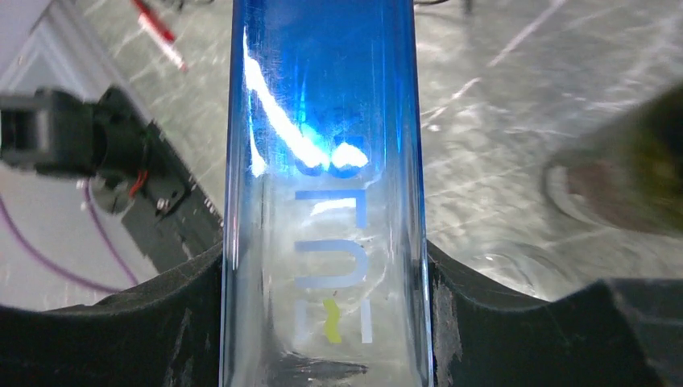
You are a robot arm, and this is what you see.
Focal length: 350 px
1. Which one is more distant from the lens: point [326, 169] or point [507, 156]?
point [507, 156]
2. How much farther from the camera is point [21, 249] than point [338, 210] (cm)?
43.4 centimetres
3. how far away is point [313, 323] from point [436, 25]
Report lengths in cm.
34.3 centimetres
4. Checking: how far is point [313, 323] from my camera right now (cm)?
10.0 centimetres
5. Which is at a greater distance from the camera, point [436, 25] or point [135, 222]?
point [135, 222]
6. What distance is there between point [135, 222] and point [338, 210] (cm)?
46.1 centimetres
